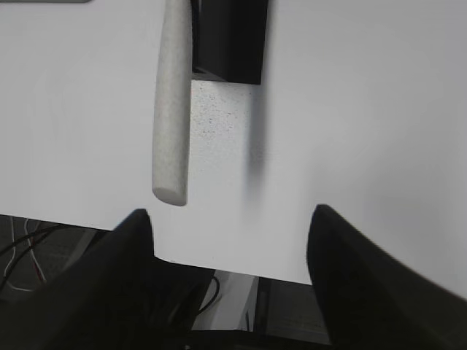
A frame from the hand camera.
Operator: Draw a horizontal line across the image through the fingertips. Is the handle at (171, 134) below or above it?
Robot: above
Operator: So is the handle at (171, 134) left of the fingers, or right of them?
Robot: left
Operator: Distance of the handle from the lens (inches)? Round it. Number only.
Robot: 8
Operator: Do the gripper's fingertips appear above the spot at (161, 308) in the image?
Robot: yes
